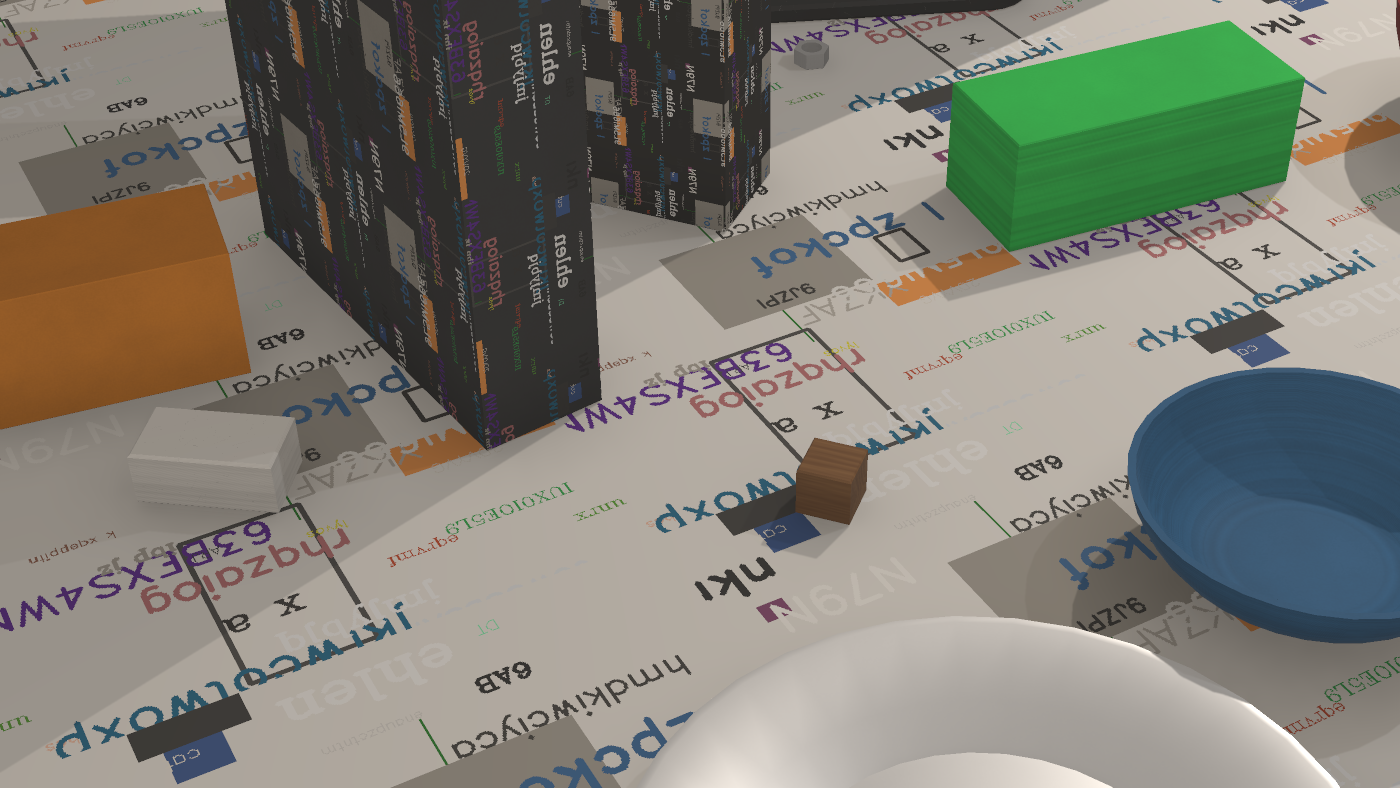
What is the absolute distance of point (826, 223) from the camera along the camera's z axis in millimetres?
946

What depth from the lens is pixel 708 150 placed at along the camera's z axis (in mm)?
917

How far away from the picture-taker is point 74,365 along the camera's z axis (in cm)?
83.0

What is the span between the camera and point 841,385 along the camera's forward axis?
850 millimetres

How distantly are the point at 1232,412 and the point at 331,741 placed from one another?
35.8 centimetres

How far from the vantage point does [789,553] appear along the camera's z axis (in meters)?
0.770

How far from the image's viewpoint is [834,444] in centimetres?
78.6

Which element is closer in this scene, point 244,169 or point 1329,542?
point 1329,542

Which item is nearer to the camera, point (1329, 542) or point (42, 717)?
point (42, 717)

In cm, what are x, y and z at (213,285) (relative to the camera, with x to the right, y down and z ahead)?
(-19.6, -4.4, 83.1)

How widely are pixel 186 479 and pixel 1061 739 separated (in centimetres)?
34.2

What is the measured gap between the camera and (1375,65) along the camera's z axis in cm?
105.4

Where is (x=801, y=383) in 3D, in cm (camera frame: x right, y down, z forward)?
(4.2, -0.4, 85.1)

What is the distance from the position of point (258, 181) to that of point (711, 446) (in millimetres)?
256

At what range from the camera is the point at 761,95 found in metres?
0.942

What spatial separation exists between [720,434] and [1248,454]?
20.5 centimetres

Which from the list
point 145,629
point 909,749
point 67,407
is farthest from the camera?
point 67,407
